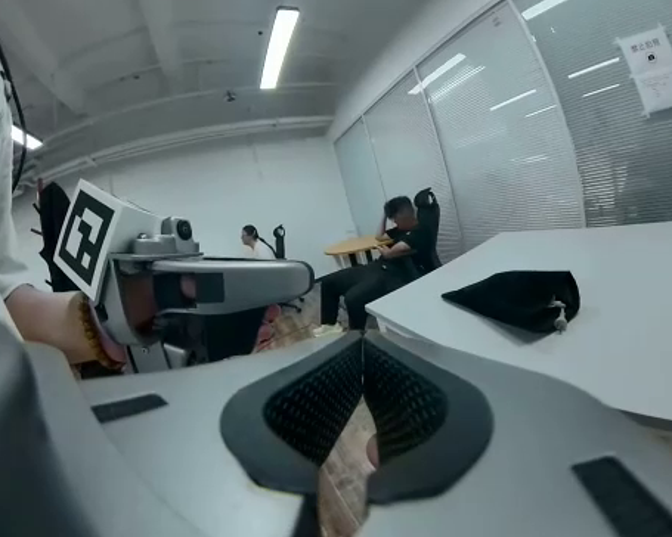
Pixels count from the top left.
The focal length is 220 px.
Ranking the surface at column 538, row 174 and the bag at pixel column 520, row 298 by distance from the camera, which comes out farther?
the surface at column 538, row 174
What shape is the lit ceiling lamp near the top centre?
It is a long, narrow rectangle.
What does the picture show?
A wide-angle view from a gripper in an office-like room, with a black pouch on a white table, another gripper device on the left, and people seated in the background.
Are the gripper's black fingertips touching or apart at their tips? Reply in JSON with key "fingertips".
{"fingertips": "touching"}
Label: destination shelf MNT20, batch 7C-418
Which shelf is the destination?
The destination shelf is MNT20.
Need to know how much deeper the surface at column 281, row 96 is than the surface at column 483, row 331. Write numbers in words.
two hundred sixty-six centimetres
